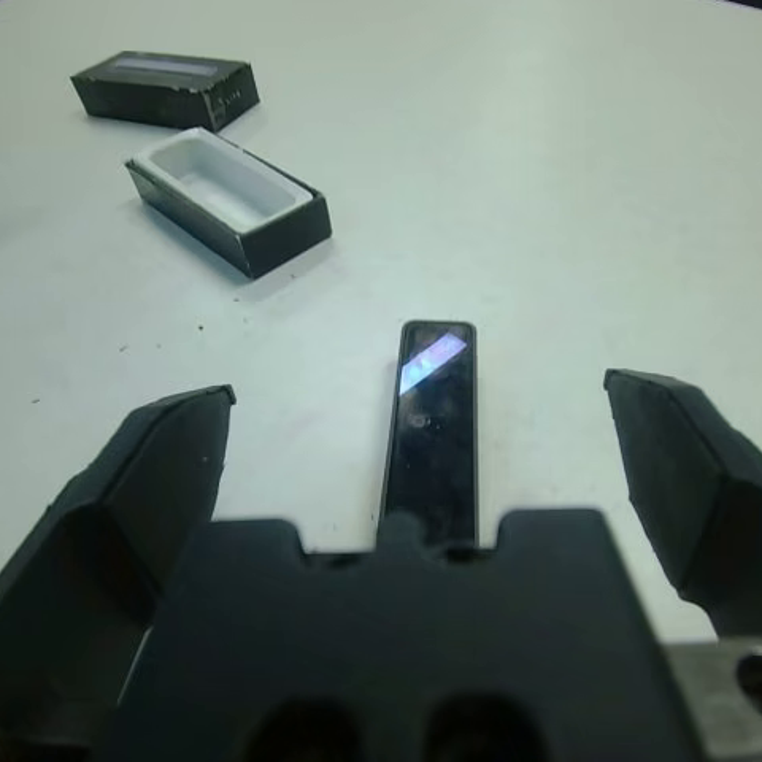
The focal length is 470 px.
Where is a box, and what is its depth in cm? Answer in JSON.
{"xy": [151, 88], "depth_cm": 29.7}
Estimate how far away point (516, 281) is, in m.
0.214
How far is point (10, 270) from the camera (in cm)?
22.7
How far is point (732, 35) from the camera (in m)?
0.399
